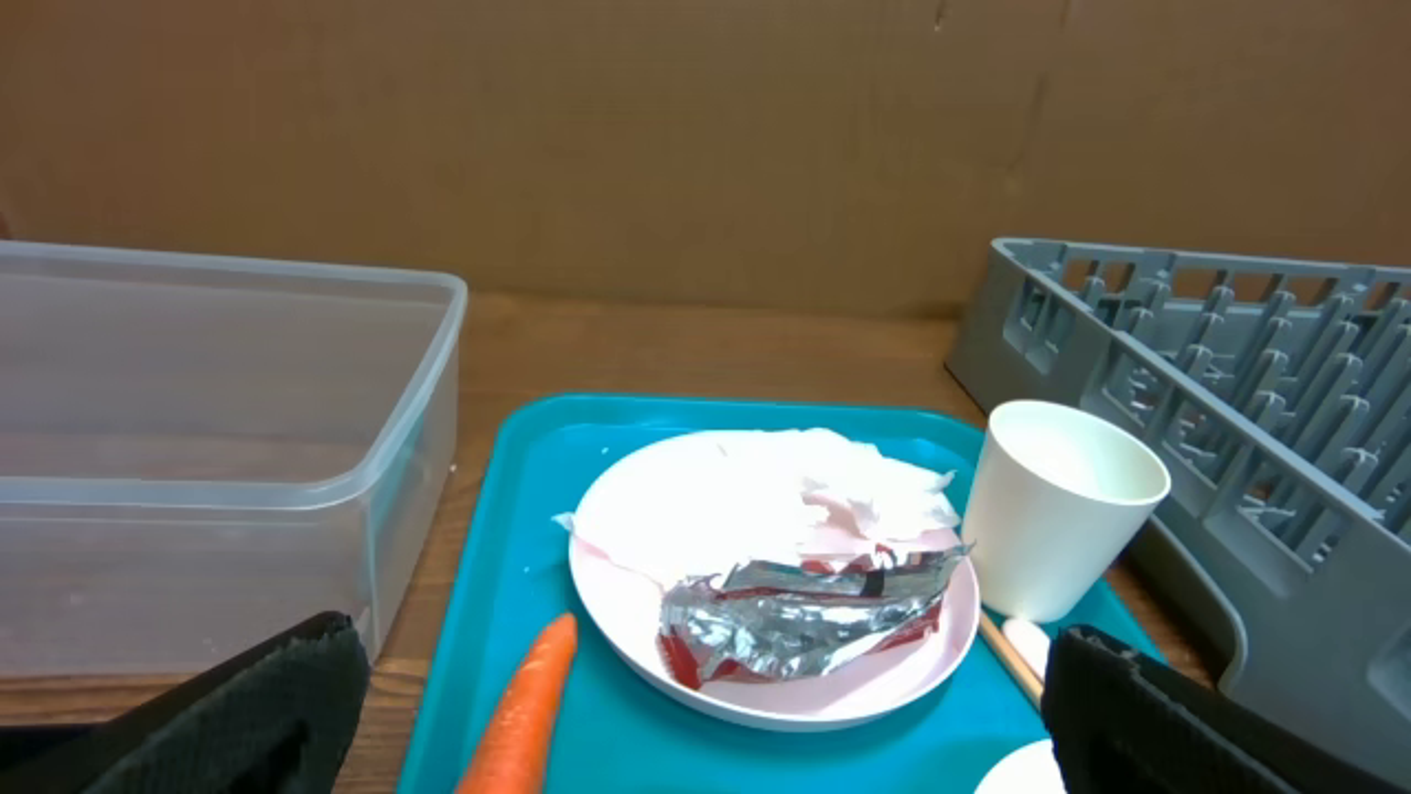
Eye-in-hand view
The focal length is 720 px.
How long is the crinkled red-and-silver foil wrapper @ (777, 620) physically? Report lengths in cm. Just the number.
11.1
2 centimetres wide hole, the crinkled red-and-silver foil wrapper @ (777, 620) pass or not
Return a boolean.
False
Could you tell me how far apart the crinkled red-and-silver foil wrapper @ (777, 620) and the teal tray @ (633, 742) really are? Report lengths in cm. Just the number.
6.8
